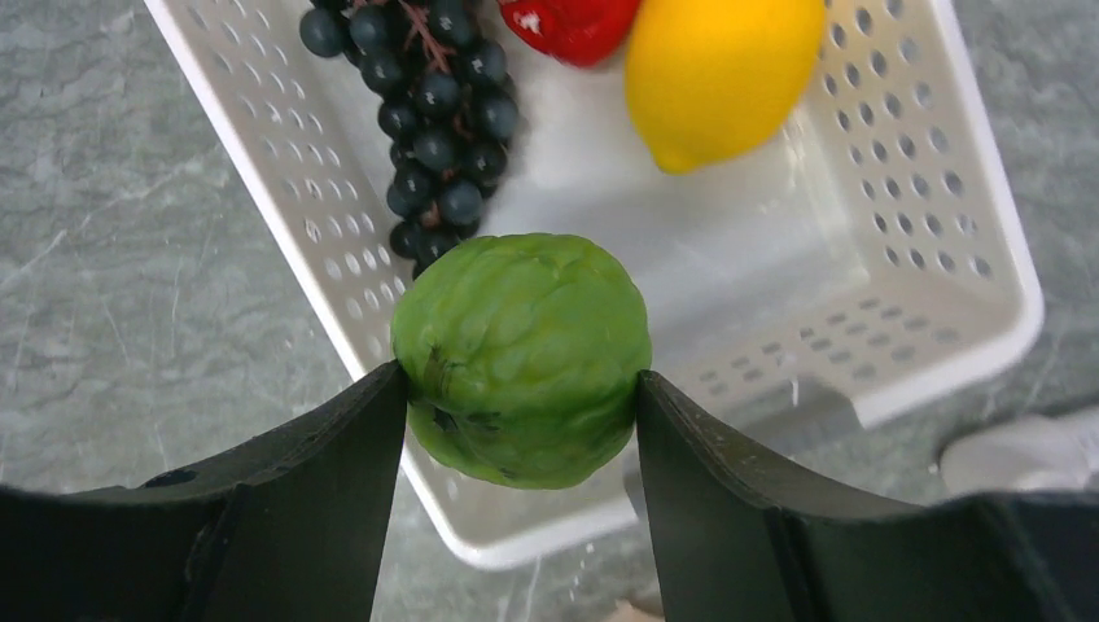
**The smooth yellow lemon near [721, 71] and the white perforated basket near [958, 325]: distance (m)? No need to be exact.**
0.12

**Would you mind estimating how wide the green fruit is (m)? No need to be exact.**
0.06

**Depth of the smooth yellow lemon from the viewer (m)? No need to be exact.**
0.19

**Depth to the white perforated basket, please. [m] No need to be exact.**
0.19

